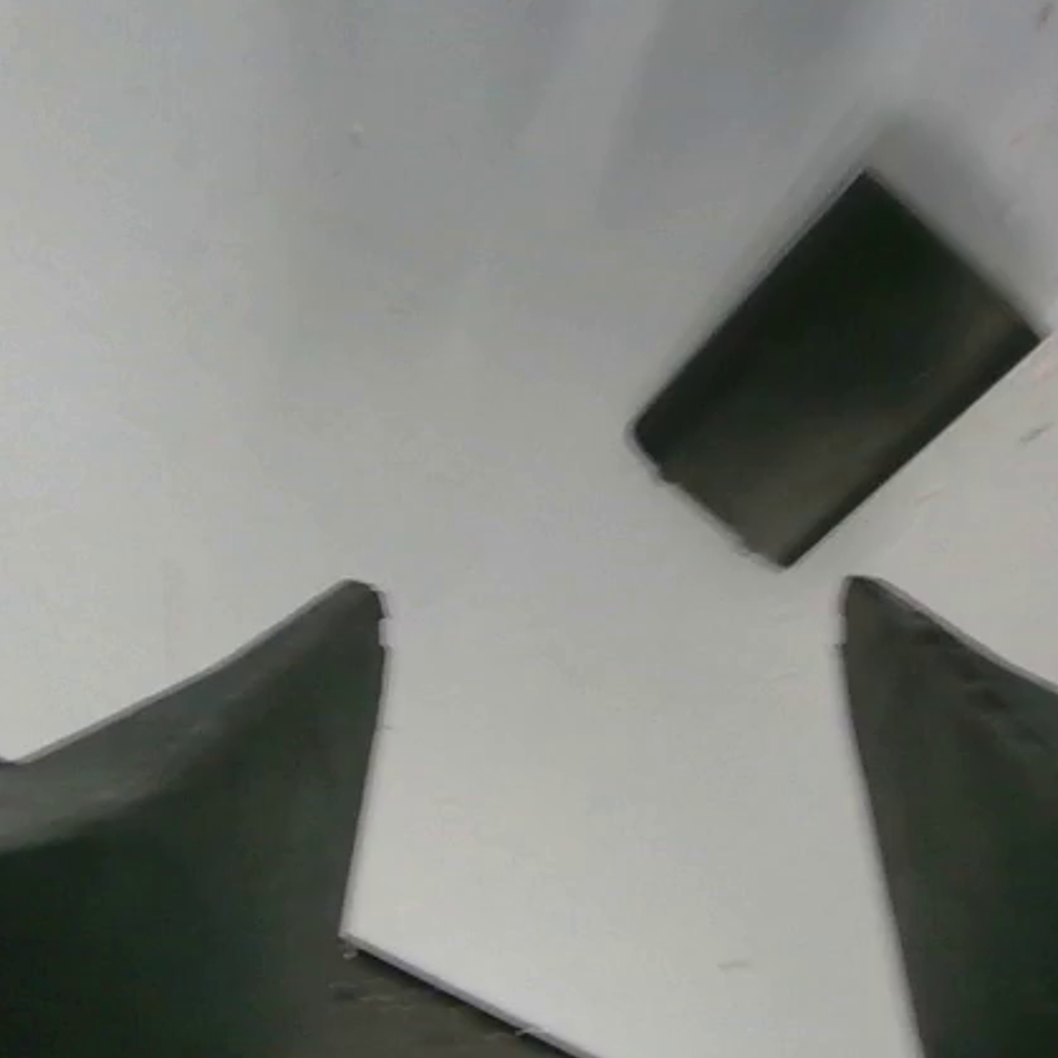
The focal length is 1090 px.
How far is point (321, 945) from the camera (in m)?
0.116
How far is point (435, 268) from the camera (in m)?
0.193
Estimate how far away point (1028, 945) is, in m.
0.082
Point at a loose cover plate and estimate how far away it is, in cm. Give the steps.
Position in the image: (837, 364)
Endpoints: (710, 512), (955, 250)
Apparent size = sqrt((955 - 710)^2 + (512 - 250)^2) = 359 px
Real size: about 6.0 cm
Distance from the camera = focal length * real size / apparent size = 1090 * 6.0 / 359 = 18.2 cm
